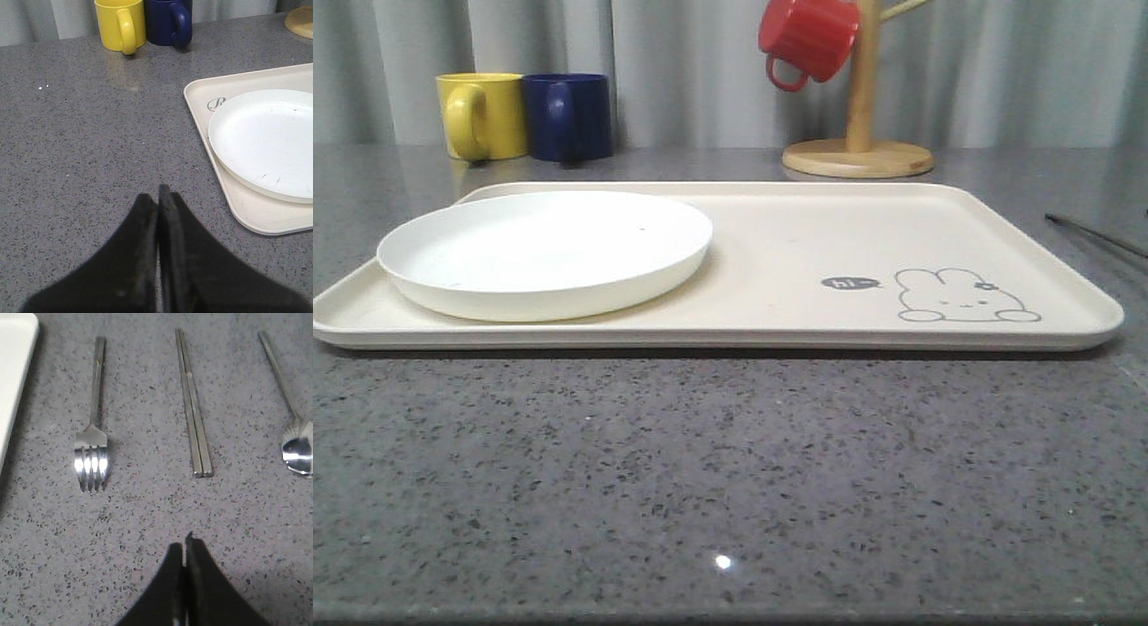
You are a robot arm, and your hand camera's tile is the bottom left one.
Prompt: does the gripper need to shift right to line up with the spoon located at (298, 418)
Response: yes

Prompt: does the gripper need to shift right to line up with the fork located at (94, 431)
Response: no

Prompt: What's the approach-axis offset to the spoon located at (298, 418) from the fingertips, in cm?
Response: Approx. 18 cm.

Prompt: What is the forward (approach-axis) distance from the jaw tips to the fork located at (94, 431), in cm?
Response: 16 cm or so.

